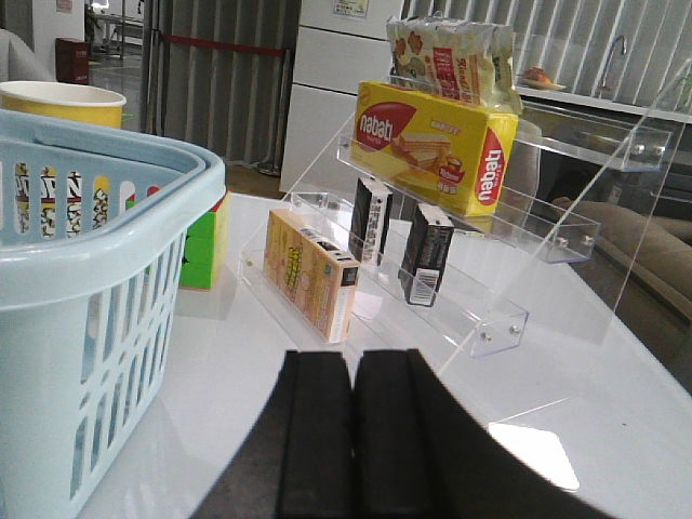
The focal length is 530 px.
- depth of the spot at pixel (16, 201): 389 mm
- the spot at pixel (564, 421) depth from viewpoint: 463 mm
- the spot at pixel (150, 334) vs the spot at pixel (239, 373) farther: The spot at pixel (239, 373)
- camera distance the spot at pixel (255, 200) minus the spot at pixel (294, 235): 366 mm
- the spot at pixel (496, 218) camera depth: 468 mm
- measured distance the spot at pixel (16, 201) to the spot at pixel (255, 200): 528 mm
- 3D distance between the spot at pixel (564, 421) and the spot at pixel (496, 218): 184 mm
